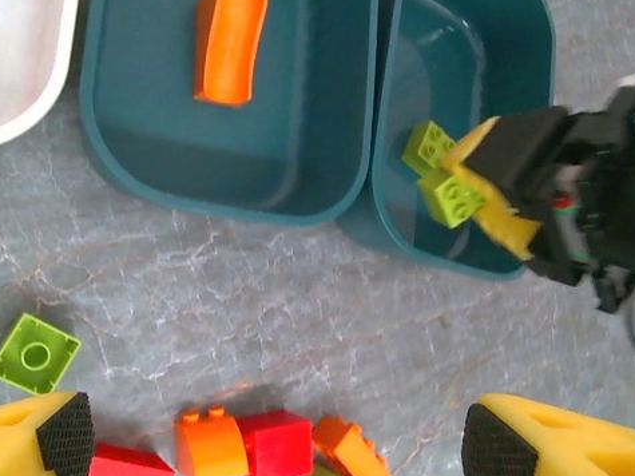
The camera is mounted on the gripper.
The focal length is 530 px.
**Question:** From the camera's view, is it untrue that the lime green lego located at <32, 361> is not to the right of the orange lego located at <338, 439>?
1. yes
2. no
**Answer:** 2. no

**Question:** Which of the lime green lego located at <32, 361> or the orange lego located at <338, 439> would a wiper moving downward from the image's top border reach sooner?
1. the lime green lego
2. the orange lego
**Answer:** 1. the lime green lego

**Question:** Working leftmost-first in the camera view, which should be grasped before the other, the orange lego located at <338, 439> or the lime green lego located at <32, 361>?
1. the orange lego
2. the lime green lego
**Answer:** 2. the lime green lego

